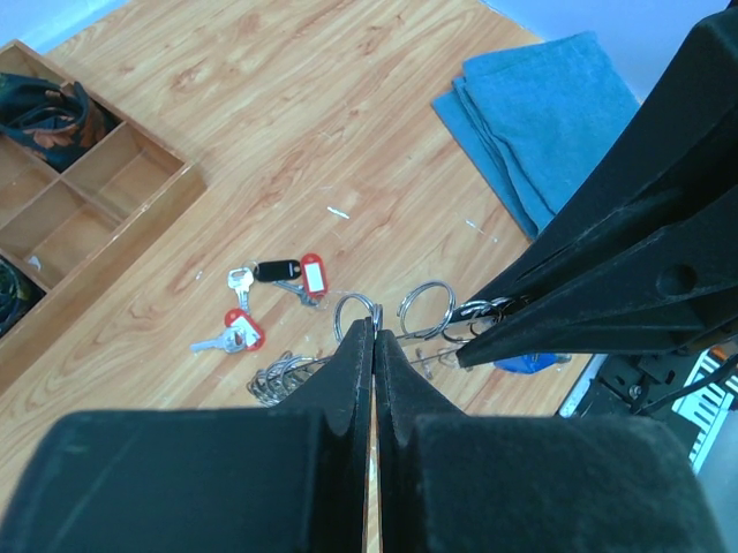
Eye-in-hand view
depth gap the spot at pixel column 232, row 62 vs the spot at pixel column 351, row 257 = 83 mm.
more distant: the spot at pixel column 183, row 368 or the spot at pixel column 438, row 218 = The spot at pixel column 438, row 218.
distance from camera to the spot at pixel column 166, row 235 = 463 mm.
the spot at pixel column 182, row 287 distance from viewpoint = 444 mm.
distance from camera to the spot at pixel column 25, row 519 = 30 mm.
